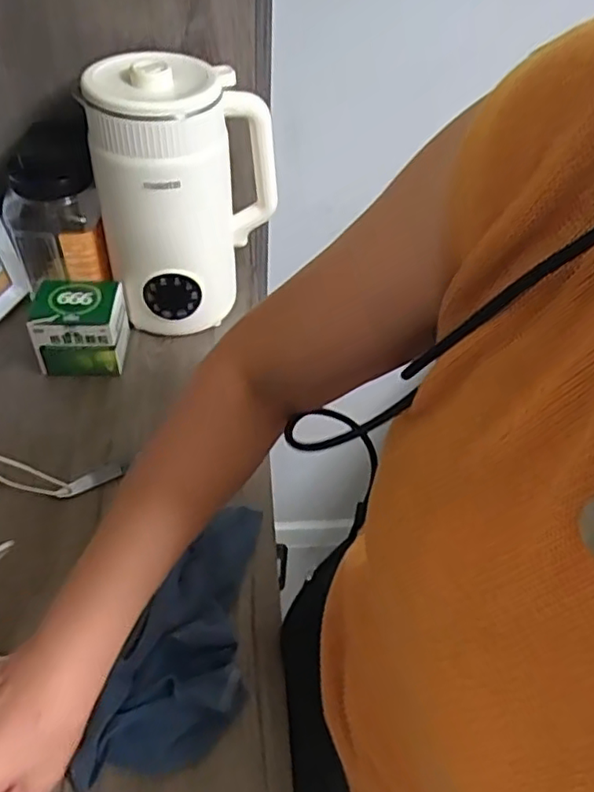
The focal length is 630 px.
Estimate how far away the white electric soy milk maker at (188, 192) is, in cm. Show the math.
Opposite edges: (152, 50), (207, 330)
Physical size ≈ 31.5 cm
Size in the image = √((207 − 152)² + (330 − 50)²) = 285 px
Distance = focal length × physical size / size in the image = 630 × 31.5 / 285 = 69.6 cm
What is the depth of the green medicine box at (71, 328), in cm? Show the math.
Opposite edges: (26, 328), (130, 328)
Physical size ≈ 11.5 cm
Size in the image = 130 − 26 = 104 px
Distance = focal length × physical size / size in the image = 630 × 11.5 / 104 = 69.7 cm
